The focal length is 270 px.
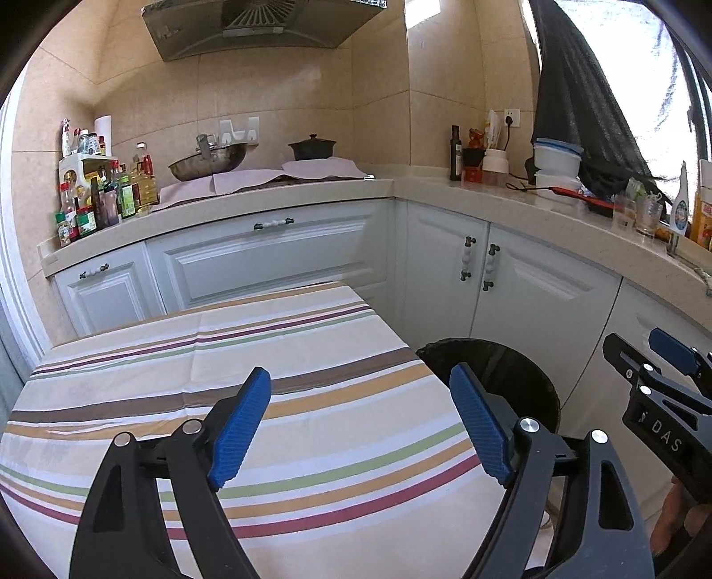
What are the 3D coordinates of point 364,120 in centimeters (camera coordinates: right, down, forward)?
(2.3, -85.8, 111.5)

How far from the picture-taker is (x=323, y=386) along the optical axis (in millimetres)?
304

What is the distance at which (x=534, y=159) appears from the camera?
722 mm

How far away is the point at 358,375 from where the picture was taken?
32.0 cm

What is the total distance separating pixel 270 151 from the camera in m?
1.111

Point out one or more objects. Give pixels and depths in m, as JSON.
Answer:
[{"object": "black pot", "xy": [311, 148], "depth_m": 0.931}, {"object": "striped table", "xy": [223, 356], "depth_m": 0.347}, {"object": "wok", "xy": [208, 162], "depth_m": 0.725}]

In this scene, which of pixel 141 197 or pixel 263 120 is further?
pixel 263 120

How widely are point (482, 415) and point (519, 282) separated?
0.568 metres

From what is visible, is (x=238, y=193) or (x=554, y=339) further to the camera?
(x=238, y=193)

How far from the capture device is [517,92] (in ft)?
2.513

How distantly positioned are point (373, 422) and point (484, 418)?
0.654 ft

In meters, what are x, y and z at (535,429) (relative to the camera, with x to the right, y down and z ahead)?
(0.056, 0.042, 0.067)

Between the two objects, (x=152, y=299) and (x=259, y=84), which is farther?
(x=259, y=84)

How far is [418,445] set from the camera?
9.03 inches

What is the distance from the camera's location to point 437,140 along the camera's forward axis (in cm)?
92.2

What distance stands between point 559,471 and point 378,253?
0.933m

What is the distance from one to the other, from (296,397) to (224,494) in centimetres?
14.0

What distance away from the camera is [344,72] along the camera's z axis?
105.6 cm
